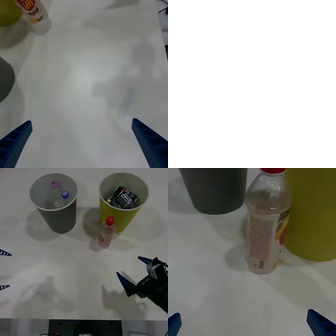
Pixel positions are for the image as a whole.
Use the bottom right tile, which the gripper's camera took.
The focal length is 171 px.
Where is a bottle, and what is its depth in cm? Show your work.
Location: (267, 210)
Edge pixels: (247, 209), (290, 208)
Span in pixels = sqrt((290 - 247)^2 + (209 - 208)^2) = 43 px
True span: about 5.8 cm
Depth = focal length * true span / span in pixels = 171 * 5.8 / 43 = 23.1 cm
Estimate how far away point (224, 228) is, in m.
0.421
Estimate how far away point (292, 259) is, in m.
0.359
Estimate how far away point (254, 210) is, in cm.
22.6
